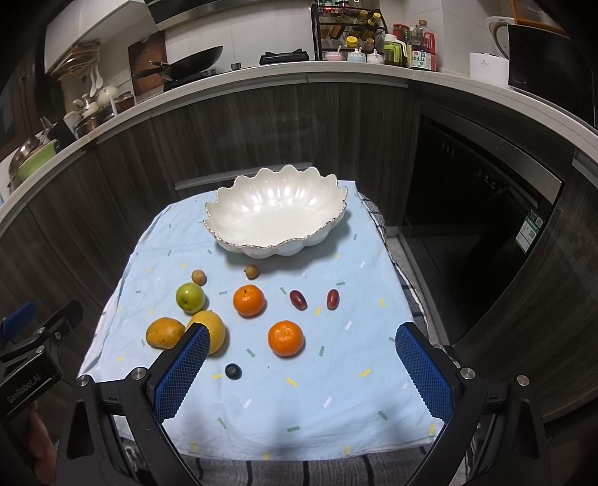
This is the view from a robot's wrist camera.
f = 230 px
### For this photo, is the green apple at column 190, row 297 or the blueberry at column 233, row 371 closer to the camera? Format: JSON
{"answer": "blueberry"}

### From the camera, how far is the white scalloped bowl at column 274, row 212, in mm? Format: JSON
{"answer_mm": 506}

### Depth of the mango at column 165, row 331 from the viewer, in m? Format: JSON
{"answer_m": 0.277}

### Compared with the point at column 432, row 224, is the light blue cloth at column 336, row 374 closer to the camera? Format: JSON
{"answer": true}

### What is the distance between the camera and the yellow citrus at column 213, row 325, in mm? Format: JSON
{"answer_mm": 275}

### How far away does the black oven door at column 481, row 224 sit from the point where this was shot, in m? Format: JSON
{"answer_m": 0.460}

